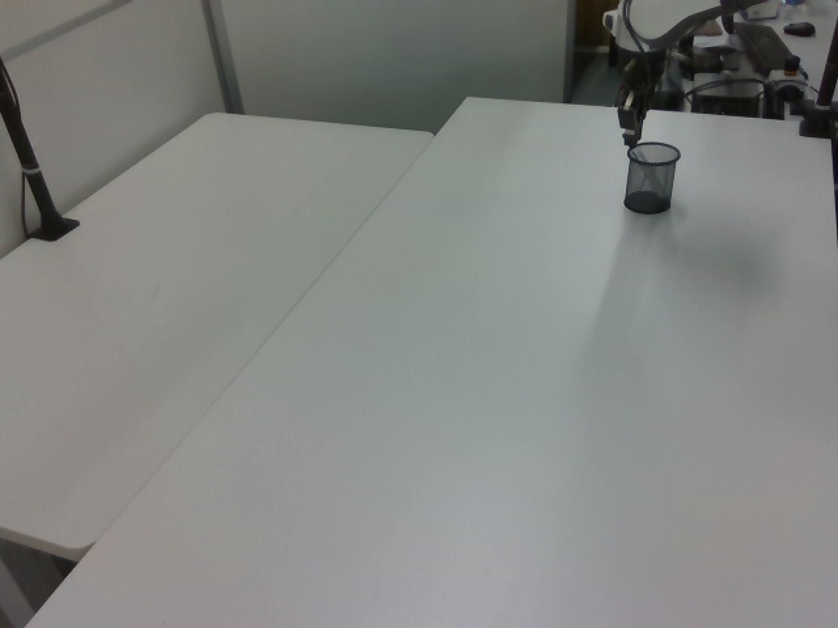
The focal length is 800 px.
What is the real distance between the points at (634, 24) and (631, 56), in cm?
15.4
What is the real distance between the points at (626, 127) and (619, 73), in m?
0.092
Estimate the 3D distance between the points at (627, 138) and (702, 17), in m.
0.333
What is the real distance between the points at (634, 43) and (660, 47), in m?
0.121
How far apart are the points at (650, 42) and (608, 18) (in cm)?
20.5
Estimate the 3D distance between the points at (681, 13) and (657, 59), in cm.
19.9
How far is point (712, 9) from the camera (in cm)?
104.4
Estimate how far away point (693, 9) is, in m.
1.059
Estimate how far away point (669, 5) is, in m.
1.074
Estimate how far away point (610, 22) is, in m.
1.297
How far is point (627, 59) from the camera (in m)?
1.275
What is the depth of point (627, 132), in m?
1.373
